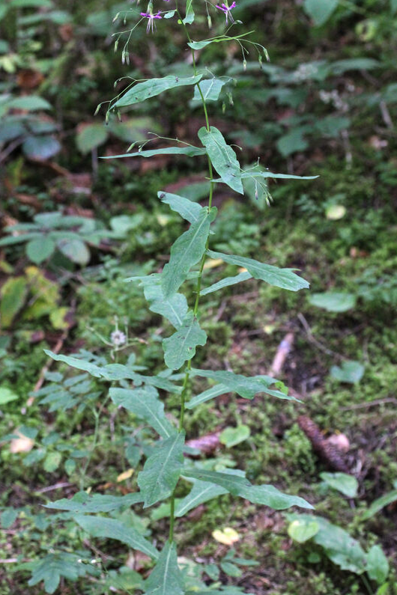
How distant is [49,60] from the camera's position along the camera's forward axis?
4193 mm

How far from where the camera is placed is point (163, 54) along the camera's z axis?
3942 millimetres

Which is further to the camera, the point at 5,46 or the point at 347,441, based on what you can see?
the point at 5,46

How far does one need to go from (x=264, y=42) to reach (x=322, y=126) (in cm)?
118

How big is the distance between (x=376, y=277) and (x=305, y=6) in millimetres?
1656

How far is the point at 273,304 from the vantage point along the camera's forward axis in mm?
3004

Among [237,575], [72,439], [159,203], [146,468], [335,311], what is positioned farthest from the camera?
[159,203]

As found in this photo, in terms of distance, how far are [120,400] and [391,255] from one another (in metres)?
1.93

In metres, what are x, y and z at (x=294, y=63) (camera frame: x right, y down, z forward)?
(0.60, -1.46, 4.02)

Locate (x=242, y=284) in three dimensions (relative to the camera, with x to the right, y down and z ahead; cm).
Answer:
(21, -7, 316)

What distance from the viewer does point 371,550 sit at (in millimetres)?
2068

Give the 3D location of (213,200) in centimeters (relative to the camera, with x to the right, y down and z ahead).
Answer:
(8, -53, 350)

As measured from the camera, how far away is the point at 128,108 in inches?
154

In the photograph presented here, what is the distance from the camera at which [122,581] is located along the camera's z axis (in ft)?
6.30

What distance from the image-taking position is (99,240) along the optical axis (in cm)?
323

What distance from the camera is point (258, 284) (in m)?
3.13

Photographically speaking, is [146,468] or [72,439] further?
[72,439]

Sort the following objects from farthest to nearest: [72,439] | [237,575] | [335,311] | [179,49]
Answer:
[179,49]
[335,311]
[72,439]
[237,575]

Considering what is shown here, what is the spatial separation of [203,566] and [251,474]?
0.42 metres

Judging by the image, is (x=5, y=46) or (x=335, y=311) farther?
(x=5, y=46)

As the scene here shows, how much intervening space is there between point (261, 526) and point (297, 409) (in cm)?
51

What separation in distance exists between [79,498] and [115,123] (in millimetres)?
2562

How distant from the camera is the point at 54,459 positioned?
2.12m
